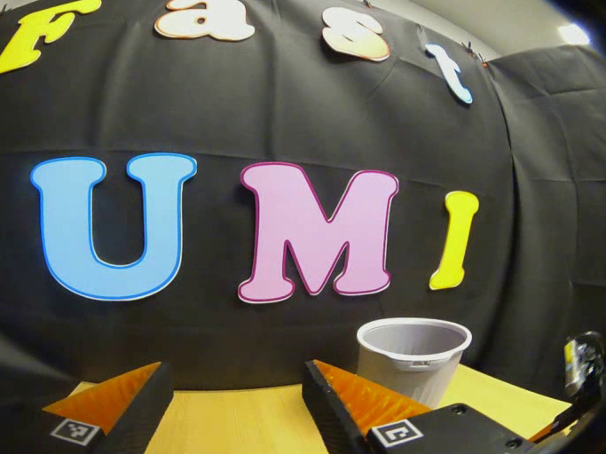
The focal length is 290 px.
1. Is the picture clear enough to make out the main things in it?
Yes, it's bright and clear enough, though the wide-angle view looks curved.
2. Please report the distance between the lens and the spot at (255, 66). [inches] Reply in plain English.
It's 19.4 in away.
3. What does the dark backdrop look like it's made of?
It looks like black fabric, with visible creases and folds.
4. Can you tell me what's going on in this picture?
A gripper with orange-and-black fingers is over a light wooden table with a pale plastic container on it, in front of a black cloth backdrop decorated with big colorful letters.
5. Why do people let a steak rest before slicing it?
Resting helps the meat keep more of its juices when it's cut.
